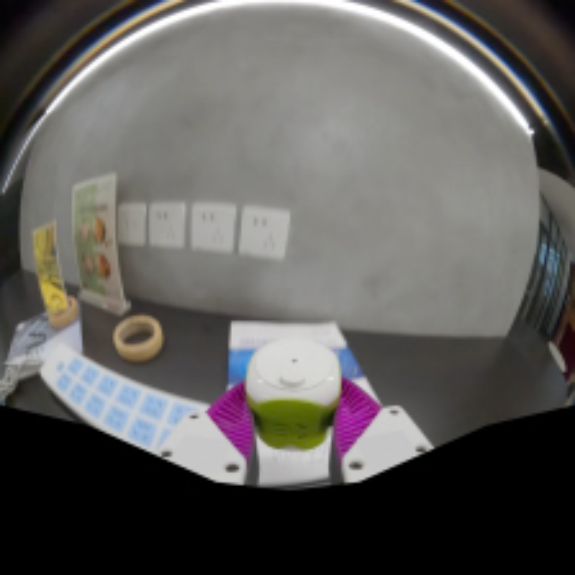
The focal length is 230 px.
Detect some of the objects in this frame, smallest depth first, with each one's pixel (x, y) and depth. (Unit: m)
beige tape roll: [124, 329], 0.337 m
white wall socket: [132, 216], 0.383 m
white wall socket: [168, 222], 0.392 m
white wall socket: [214, 224], 0.396 m
white wall socket: [265, 232], 0.401 m

